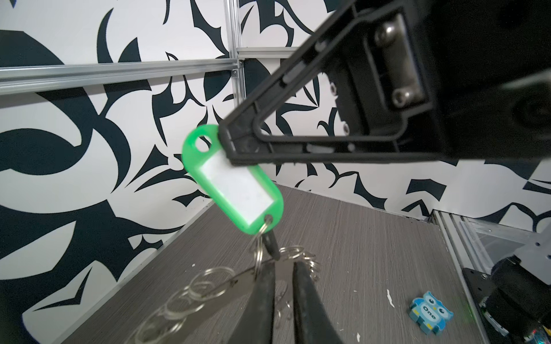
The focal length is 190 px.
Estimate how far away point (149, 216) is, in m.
0.505
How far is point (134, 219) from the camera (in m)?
0.470
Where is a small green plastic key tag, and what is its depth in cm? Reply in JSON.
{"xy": [244, 191], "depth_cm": 7.9}
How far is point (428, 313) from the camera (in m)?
0.374
